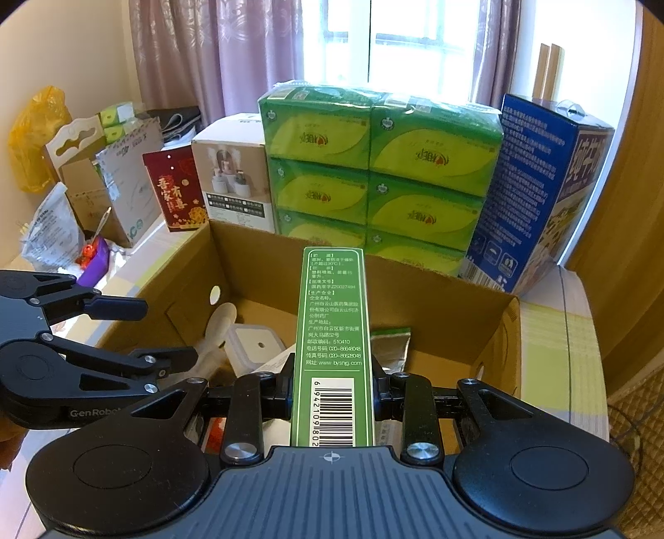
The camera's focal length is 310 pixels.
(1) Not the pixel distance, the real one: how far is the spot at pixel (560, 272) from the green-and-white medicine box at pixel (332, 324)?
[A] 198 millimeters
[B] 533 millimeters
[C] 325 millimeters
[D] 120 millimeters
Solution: B
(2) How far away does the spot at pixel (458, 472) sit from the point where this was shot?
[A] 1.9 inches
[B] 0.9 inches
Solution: A
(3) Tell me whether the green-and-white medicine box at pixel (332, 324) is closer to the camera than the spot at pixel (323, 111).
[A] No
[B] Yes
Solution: B
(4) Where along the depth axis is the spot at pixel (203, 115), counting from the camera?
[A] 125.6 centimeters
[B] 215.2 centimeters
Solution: A
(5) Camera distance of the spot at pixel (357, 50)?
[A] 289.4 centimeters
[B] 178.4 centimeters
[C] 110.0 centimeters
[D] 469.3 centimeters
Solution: C
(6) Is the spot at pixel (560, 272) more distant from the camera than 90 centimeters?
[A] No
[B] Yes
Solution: A
